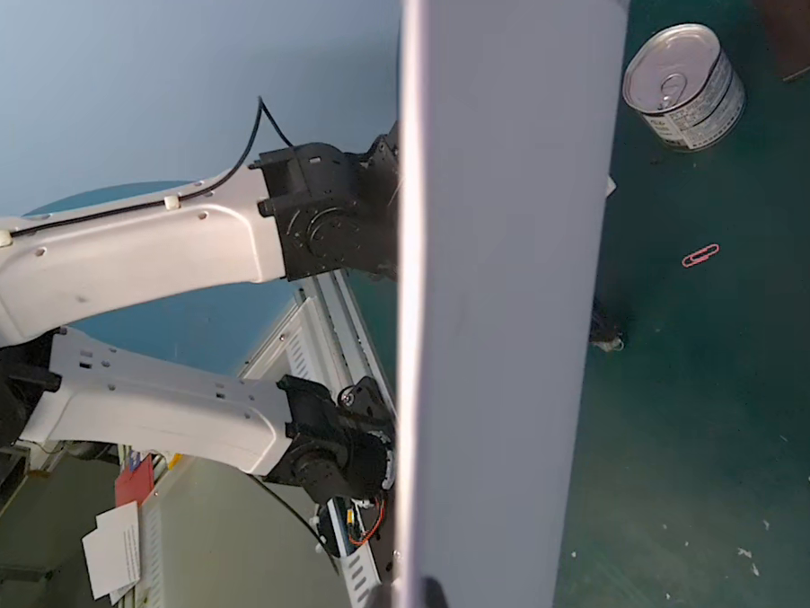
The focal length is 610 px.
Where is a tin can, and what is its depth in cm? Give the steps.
Location: (682, 80)
Edge pixels: (647, 42), (729, 130)
Span in pixels = √((729 − 647)² + (130 − 42)²) = 120 px
Real span ≈ 9.6 cm
Distance = focal length × real span ÷ span in pixels = 610 × 9.6 ÷ 120 = 48.8 cm
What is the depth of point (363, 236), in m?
0.39
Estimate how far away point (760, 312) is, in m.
0.43
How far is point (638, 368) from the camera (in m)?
0.48
